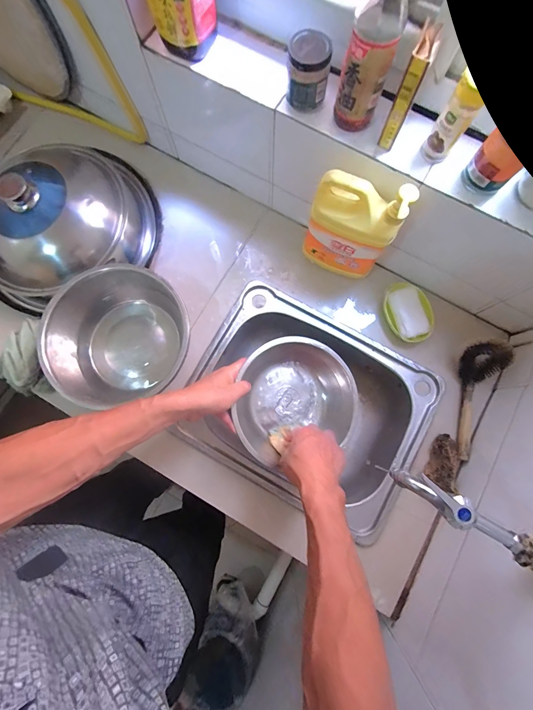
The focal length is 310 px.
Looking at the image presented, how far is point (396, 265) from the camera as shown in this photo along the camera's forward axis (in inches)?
25.59

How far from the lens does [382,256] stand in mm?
642

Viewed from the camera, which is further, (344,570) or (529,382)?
(529,382)

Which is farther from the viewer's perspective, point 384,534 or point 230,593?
point 230,593

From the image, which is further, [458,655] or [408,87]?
[458,655]

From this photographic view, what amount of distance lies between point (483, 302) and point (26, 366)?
3.034ft

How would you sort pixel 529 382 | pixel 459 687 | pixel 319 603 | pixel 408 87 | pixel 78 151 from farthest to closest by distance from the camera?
pixel 78 151, pixel 529 382, pixel 459 687, pixel 408 87, pixel 319 603

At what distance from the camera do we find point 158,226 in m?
0.699

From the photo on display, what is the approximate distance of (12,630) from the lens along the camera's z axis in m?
0.253

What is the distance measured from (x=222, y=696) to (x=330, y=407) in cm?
120.3

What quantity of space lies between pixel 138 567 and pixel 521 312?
0.810m

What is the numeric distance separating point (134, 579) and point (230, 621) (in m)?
0.927

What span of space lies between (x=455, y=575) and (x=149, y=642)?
0.470 metres

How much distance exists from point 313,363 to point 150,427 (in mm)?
321

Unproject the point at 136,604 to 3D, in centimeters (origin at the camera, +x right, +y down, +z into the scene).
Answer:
(-17.4, 33.3, 41.5)

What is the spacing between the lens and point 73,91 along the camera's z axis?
2.323 feet

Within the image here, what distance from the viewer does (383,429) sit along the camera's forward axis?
719 millimetres

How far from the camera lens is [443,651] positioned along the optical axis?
0.465 meters

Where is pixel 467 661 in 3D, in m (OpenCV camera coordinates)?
(0.280, 0.426, 0.431)

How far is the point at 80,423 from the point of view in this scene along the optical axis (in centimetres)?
38.8

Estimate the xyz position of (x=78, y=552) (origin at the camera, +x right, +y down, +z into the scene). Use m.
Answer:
(-0.267, 0.280, 0.441)

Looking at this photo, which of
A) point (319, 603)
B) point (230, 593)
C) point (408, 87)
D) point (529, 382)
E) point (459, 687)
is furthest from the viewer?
point (230, 593)

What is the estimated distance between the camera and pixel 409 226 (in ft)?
1.859
